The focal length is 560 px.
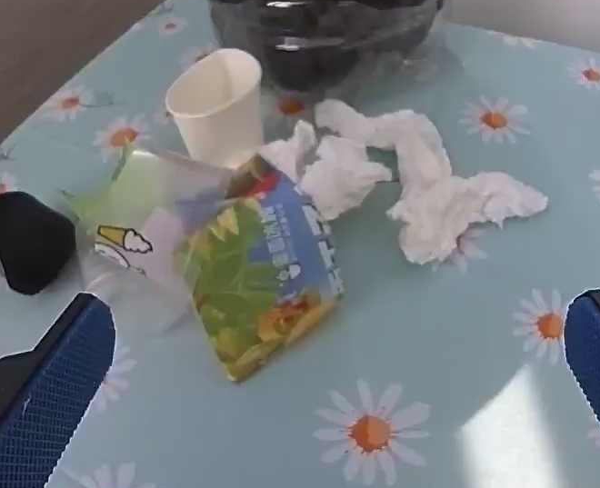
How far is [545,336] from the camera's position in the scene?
1.082 feet

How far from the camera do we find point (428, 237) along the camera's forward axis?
357 millimetres

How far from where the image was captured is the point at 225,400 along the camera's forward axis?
336 millimetres

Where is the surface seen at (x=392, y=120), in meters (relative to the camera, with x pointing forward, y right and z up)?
(0.454, 0.077, 0.102)

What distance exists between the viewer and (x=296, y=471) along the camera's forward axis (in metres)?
0.303

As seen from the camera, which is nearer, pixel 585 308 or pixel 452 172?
pixel 585 308

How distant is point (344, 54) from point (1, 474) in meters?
0.421

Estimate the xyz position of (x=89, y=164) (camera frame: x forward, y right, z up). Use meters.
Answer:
(0.484, -0.193, 0.067)

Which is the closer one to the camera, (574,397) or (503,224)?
(574,397)

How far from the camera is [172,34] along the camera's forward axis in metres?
0.612

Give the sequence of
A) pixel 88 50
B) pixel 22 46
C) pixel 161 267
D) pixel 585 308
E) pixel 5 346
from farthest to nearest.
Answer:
1. pixel 88 50
2. pixel 22 46
3. pixel 5 346
4. pixel 161 267
5. pixel 585 308

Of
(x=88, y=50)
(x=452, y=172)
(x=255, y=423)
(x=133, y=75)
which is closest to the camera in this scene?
(x=255, y=423)

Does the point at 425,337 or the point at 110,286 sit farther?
the point at 110,286

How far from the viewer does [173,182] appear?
305 mm

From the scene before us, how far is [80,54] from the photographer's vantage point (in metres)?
0.828

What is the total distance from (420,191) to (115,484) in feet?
0.926

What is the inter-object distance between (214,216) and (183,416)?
13.0cm

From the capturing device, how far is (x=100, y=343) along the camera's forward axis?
0.111 meters

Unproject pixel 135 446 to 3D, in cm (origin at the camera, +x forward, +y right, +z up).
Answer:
(32.0, -10.1, -12.8)

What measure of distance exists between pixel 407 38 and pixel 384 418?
0.312 metres

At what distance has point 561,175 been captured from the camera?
408 millimetres

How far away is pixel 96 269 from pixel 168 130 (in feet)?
0.519

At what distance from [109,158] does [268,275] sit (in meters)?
0.258
